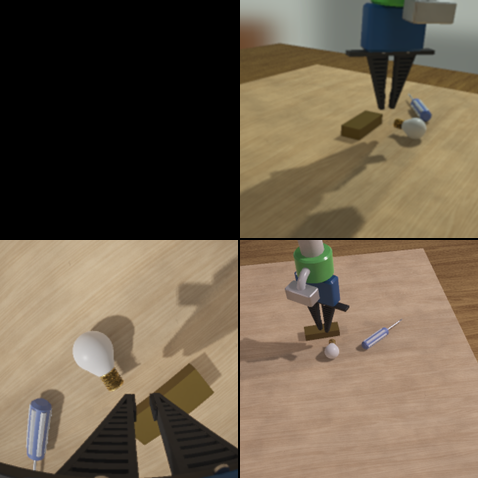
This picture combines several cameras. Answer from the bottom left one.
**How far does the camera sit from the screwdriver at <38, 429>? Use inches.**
6.4 inches or so.

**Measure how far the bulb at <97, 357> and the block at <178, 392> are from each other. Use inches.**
That's roughly 2.7 inches.

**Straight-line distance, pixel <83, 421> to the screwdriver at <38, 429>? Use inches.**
Straight line: 1.6 inches.

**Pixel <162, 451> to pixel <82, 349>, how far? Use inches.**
Around 5.1 inches, point to point.

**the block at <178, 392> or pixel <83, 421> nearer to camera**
the block at <178, 392>

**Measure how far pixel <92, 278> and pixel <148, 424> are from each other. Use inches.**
I get 4.8 inches.

